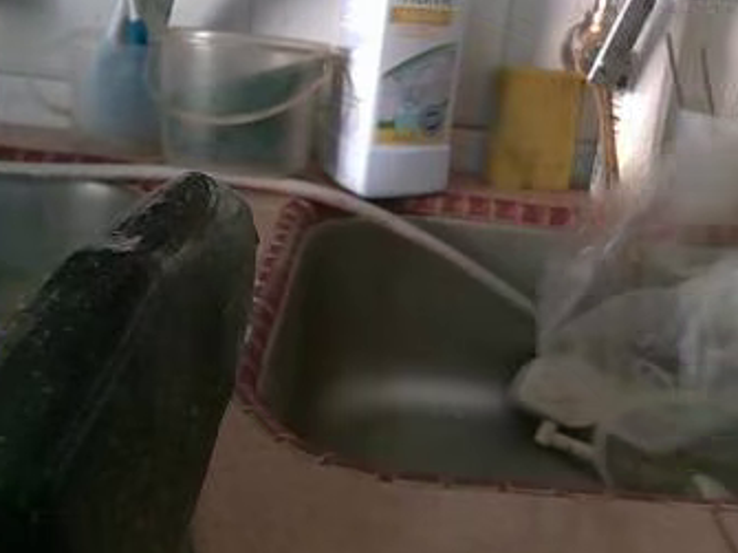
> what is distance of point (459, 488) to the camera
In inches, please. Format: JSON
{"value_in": 12.4}
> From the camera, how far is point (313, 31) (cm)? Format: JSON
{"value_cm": 65.6}
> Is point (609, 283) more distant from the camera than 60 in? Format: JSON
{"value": false}
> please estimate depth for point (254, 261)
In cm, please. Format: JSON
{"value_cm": 10.5}
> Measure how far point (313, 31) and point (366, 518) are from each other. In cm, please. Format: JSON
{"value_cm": 44.7}
